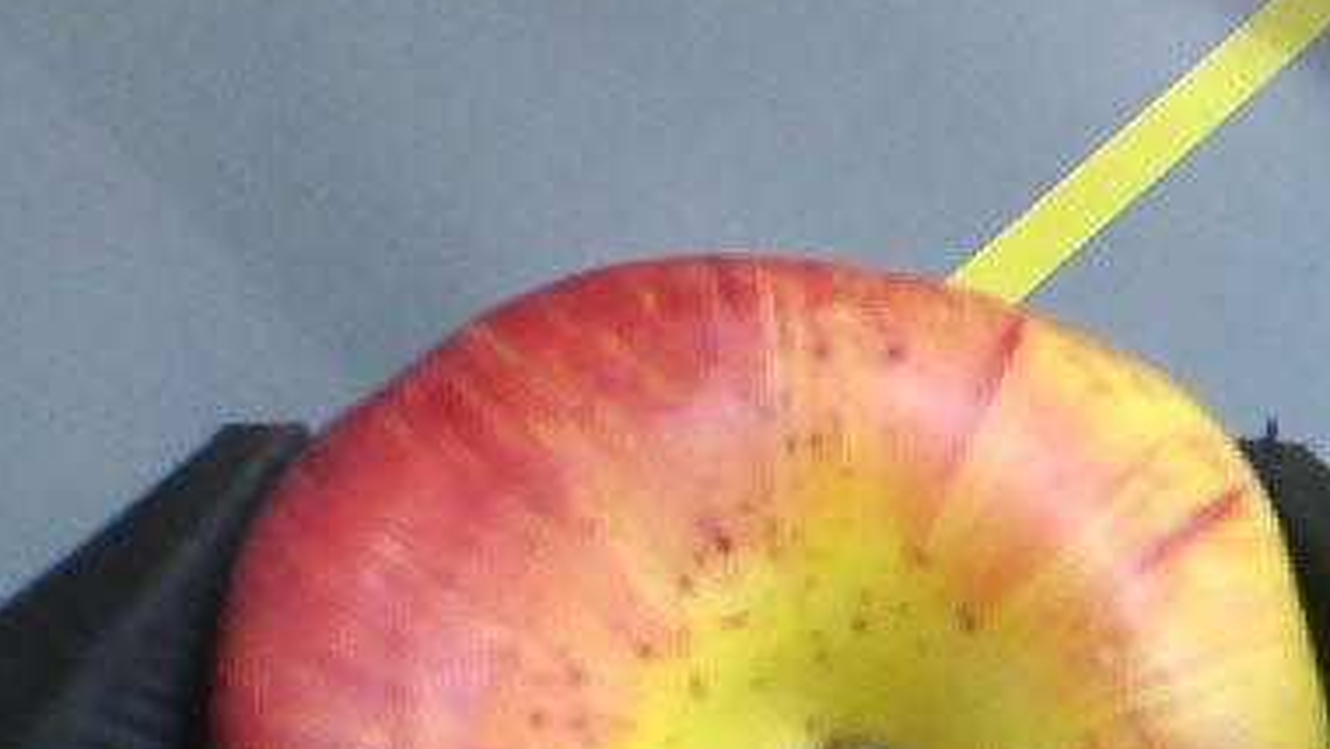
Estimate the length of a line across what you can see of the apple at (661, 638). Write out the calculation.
Real size ~ 6.0 cm
Endpoints: (222, 638), (1307, 638)
Size in pixels = 1307 - 222 = 1085 px
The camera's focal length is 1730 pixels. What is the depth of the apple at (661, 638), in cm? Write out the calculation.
Distance = focal length * real size / size in pixels = 1730 * 6.0 / 1085 = 9.6 cm
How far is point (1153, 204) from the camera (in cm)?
138.8
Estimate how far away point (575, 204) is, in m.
1.430
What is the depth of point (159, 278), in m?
1.410
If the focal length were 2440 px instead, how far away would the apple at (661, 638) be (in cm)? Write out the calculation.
Distance = focal length * real size / size in pixels = 2440 * 6.0 / 1085 = 13.5 cm
